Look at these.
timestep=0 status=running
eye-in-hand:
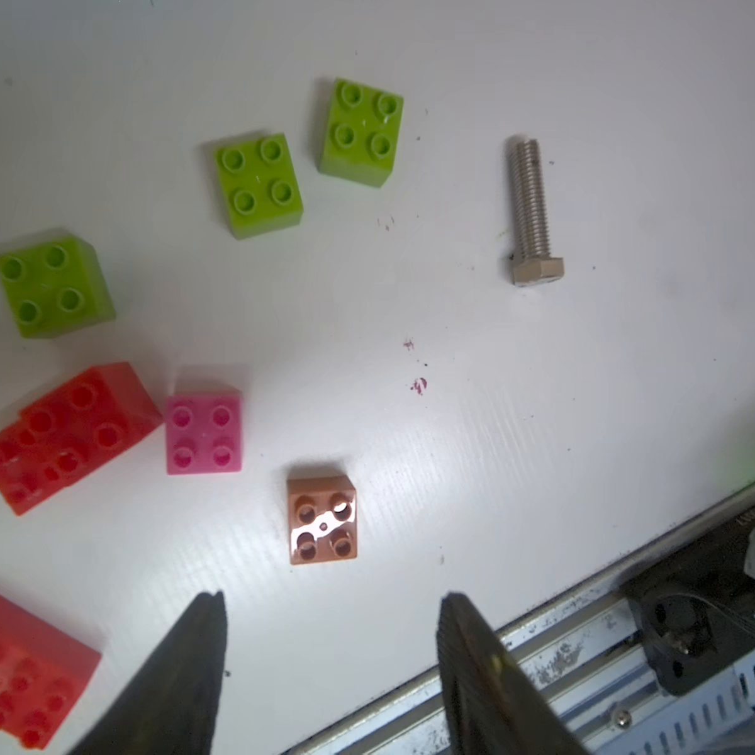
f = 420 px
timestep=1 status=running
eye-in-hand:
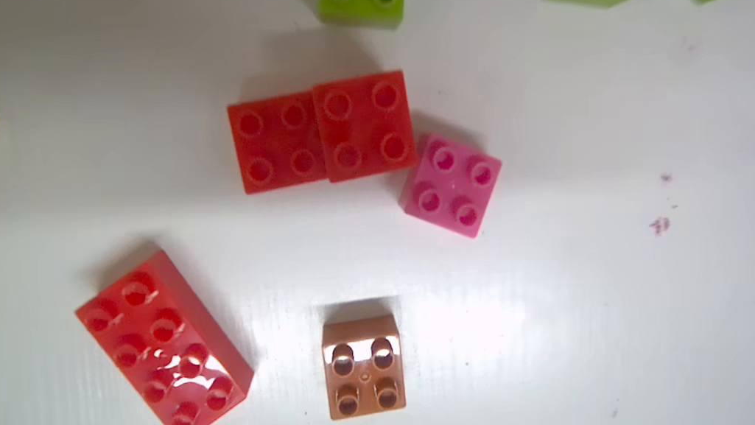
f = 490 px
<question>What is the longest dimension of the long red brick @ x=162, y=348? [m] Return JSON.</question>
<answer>{"result_m": 0.06}</answer>
